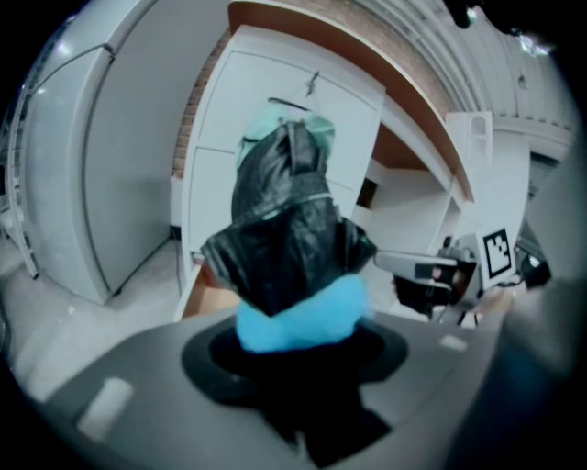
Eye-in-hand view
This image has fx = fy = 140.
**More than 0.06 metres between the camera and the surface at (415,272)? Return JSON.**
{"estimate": true}

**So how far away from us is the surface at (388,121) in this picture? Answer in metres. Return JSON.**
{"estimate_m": 0.229}

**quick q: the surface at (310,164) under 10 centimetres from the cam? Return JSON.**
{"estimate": true}

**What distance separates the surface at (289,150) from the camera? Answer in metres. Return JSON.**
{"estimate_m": 0.067}

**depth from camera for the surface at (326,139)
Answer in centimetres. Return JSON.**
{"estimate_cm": 8.5}

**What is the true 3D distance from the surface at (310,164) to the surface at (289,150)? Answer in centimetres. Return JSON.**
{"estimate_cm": 1.4}

